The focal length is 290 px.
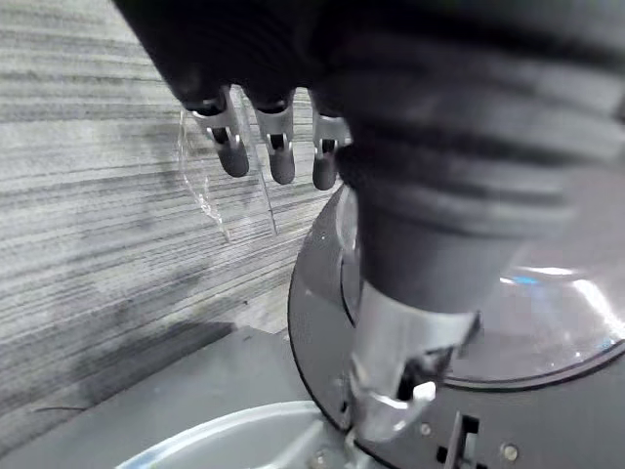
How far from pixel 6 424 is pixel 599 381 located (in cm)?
62.7

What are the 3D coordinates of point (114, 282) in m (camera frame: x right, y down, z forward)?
(-0.312, 0.059, 0.450)

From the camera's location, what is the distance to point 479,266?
78 mm

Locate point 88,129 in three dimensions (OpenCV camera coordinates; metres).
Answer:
(-0.335, -0.167, 0.427)

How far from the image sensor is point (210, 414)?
13.17 inches

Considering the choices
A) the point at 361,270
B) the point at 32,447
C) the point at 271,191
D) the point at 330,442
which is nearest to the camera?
the point at 361,270

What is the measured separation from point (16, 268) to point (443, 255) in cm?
51.7

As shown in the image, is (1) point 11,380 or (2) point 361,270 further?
(1) point 11,380

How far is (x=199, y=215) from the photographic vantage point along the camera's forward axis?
53.9 cm

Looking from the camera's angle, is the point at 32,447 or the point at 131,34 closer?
the point at 32,447

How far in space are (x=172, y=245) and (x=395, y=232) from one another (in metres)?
0.489

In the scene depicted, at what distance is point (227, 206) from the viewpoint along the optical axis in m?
0.576

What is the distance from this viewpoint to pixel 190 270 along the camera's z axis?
528 millimetres

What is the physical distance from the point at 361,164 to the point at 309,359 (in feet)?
0.780

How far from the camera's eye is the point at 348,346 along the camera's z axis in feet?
0.746

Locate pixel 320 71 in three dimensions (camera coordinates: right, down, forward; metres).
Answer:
(0.000, -0.035, 0.060)

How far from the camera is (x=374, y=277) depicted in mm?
87

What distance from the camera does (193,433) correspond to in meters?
0.310

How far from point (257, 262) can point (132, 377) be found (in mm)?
286

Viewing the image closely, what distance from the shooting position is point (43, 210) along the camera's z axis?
39.5cm

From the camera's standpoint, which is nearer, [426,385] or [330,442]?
[426,385]

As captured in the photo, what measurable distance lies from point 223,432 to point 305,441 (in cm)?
9.5

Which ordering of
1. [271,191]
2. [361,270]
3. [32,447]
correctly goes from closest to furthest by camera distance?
[361,270]
[32,447]
[271,191]
